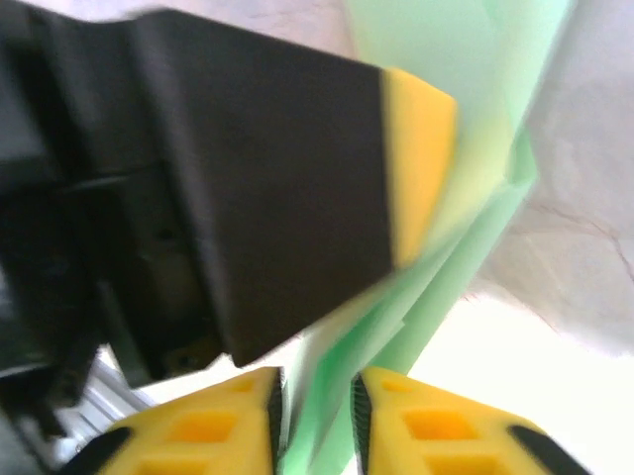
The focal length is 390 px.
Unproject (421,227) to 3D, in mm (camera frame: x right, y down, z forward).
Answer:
(21, -2, 73)

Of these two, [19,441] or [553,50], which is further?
[553,50]

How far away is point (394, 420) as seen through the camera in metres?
0.06

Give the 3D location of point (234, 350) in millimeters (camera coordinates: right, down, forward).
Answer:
(-14, 20, 69)

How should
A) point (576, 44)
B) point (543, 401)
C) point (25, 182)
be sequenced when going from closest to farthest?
point (25, 182)
point (576, 44)
point (543, 401)

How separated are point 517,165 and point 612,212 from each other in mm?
24

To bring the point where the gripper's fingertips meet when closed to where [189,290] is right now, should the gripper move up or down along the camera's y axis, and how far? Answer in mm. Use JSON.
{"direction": "up", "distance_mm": 26}

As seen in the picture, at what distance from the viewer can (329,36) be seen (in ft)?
0.41

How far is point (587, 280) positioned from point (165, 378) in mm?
103

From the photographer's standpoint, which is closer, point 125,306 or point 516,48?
point 125,306

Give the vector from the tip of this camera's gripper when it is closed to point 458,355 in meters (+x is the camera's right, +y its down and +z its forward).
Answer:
(0.045, 0.002, 0.031)

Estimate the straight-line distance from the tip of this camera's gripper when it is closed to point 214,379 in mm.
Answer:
135

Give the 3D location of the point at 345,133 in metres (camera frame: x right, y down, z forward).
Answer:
(0.005, -0.016, 0.059)

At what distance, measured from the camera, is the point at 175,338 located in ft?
0.23

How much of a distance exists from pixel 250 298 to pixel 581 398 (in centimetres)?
9.9

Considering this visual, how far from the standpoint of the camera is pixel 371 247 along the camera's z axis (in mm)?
69

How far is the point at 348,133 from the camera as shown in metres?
0.06

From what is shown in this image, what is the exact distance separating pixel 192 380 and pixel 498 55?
0.21 metres

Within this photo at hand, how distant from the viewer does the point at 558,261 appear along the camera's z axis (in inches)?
3.99

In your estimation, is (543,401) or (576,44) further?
(543,401)

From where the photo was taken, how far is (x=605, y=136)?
0.296 ft

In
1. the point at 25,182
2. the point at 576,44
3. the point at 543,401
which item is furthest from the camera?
the point at 543,401

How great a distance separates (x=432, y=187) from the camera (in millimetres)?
76

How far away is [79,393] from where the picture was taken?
6.7cm

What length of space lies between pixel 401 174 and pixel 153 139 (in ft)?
0.13

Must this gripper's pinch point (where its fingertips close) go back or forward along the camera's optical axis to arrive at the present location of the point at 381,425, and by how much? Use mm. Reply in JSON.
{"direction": "back", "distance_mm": 28}
